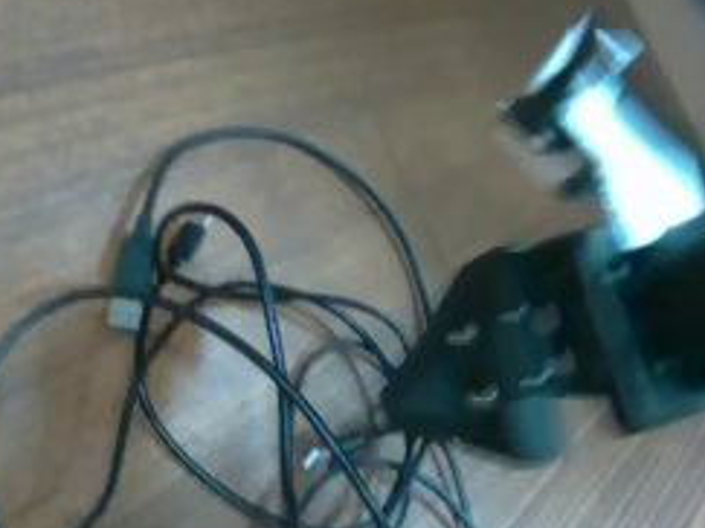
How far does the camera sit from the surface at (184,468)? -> 34 cm
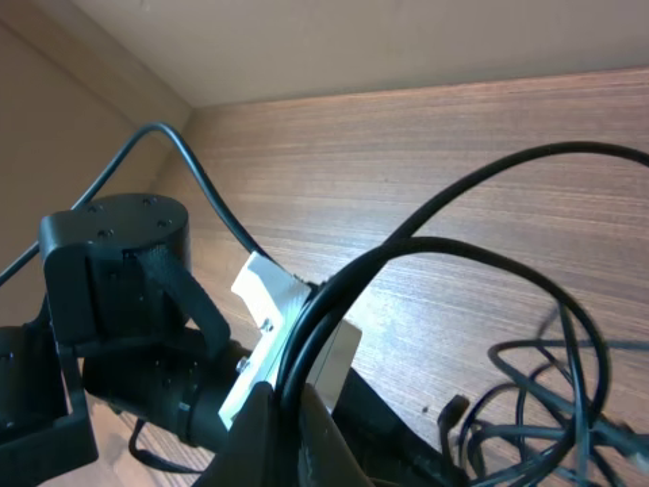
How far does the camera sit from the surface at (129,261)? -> 19 cm
